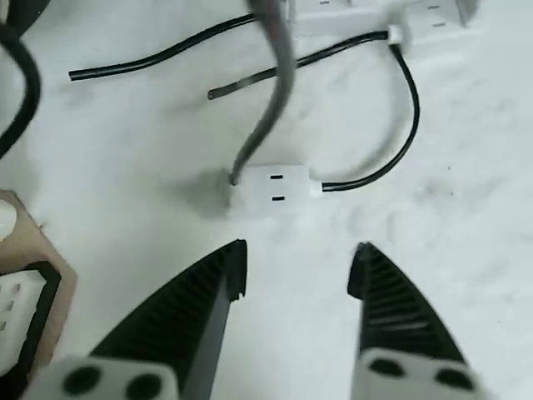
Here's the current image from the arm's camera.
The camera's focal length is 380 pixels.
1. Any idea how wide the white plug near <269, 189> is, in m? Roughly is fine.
0.03
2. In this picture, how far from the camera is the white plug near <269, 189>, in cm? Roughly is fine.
22
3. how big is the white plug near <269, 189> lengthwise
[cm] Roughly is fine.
5
